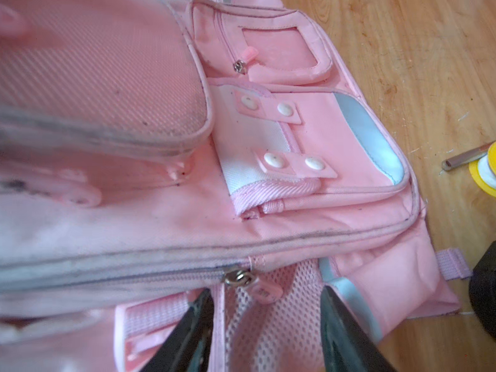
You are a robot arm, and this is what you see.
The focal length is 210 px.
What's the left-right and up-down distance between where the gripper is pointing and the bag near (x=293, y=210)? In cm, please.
right: 2 centimetres and up: 1 centimetre
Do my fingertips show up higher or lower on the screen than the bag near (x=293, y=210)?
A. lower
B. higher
A.
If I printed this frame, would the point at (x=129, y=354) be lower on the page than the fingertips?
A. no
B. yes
B.
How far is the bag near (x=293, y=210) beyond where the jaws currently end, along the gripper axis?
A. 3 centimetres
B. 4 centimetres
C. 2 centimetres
B.
